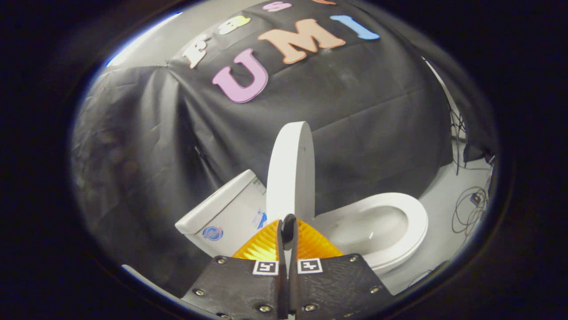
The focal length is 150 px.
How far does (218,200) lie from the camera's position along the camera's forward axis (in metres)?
0.32

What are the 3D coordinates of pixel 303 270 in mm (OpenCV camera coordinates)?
(9, 69, 62)

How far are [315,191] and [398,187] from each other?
0.48 m

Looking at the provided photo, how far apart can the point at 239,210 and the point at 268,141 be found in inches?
18.73

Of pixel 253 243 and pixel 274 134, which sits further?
pixel 274 134

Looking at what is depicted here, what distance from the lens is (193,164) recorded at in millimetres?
652

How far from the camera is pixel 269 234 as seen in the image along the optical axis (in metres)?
0.11

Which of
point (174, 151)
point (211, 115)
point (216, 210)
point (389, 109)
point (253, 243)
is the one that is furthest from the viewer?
point (211, 115)

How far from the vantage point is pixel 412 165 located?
543 mm

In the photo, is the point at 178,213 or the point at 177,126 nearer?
the point at 178,213

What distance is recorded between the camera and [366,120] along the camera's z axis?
562mm

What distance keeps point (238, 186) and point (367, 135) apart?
0.58 metres

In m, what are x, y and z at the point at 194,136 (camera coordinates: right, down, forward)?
(-0.546, -0.198, 0.707)

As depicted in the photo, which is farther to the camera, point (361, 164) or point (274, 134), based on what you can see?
point (274, 134)

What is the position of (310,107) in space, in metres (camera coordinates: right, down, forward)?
(0.107, -0.312, 0.622)

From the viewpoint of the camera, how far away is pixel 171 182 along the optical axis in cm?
53.3

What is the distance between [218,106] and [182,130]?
0.867ft

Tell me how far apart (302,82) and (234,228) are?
71.3 centimetres

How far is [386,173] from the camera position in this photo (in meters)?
0.61

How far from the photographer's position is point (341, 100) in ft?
1.86

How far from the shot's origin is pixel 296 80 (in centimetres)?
58.5

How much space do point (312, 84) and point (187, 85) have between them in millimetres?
823

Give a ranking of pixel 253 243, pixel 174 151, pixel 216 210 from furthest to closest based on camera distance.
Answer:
pixel 174 151 > pixel 216 210 > pixel 253 243
